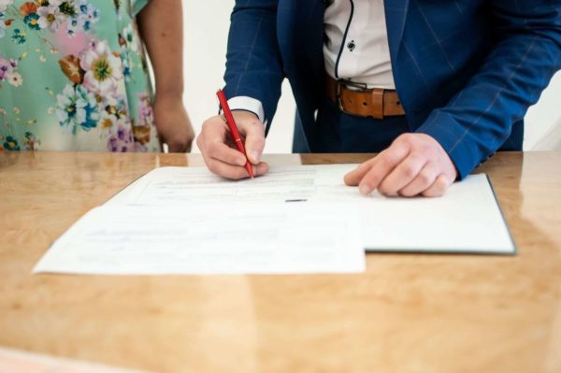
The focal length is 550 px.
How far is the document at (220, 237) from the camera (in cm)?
59.7
